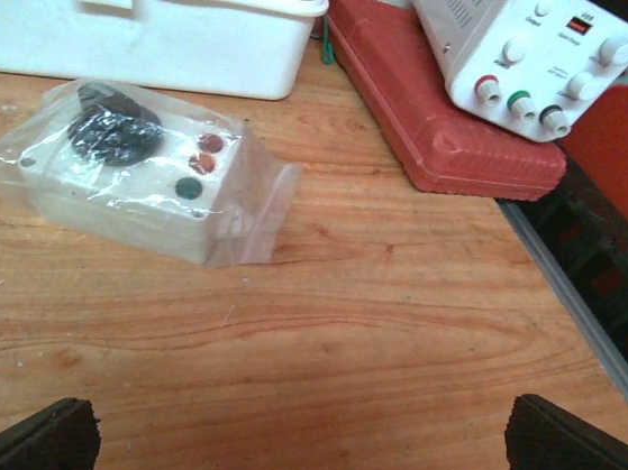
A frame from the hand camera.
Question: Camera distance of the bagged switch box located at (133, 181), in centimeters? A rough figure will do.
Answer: 18 centimeters

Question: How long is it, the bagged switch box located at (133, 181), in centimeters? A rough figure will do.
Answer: 13 centimeters

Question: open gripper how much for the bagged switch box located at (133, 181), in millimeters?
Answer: 69 millimeters

